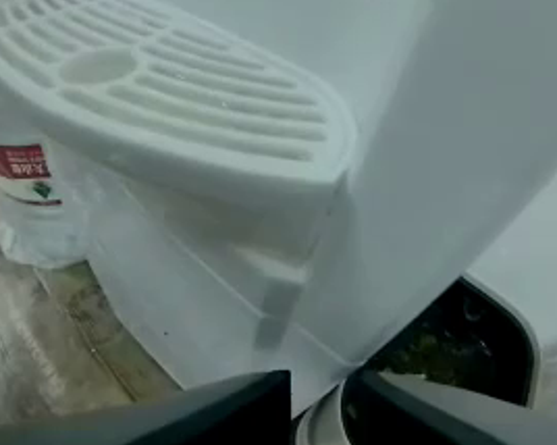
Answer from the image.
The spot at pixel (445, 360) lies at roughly 0.342 m from the camera.
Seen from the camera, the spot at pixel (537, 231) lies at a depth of 0.293 m.
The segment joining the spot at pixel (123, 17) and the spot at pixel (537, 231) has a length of 0.416 m.
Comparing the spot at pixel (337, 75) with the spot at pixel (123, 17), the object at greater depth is the spot at pixel (123, 17).
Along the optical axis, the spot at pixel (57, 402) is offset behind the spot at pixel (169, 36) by 0.288 m.
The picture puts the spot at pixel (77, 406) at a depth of 0.376 m.
